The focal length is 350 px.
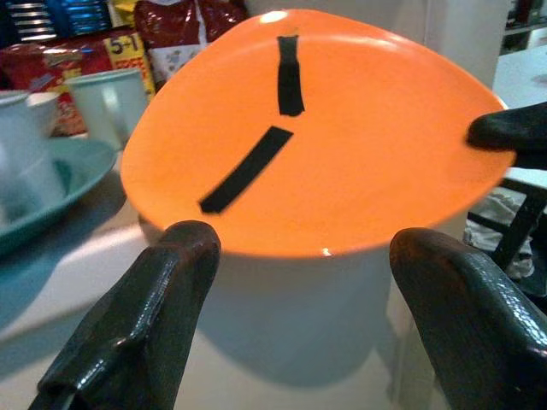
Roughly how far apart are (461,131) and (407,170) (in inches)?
1.62

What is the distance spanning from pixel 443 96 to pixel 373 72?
0.179 ft

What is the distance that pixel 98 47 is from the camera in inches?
18.80

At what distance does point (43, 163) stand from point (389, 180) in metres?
0.224

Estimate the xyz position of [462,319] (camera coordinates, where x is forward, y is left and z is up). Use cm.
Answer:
(6.9, -3.7, -2.3)

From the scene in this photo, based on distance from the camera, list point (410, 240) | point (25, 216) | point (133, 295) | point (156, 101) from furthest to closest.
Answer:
point (156, 101) > point (25, 216) > point (410, 240) > point (133, 295)

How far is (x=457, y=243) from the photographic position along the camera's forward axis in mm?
82

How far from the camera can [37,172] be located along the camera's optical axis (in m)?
0.225

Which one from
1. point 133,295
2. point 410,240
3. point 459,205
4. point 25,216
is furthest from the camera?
point 25,216

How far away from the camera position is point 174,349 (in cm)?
7.2

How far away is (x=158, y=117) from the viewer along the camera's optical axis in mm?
251

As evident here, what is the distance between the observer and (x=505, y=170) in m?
0.175

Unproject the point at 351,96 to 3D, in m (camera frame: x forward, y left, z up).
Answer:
(0.251, -0.054, 0.078)

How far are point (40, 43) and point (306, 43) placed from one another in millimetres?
391

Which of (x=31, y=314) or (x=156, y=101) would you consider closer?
(x=31, y=314)

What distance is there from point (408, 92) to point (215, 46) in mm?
158

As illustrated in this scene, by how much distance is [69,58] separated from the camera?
46.4cm

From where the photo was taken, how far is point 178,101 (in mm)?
261

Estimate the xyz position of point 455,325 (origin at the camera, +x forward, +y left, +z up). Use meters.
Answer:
(0.072, -0.037, -0.025)

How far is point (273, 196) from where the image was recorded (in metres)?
0.205

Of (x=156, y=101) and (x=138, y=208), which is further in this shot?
(x=156, y=101)
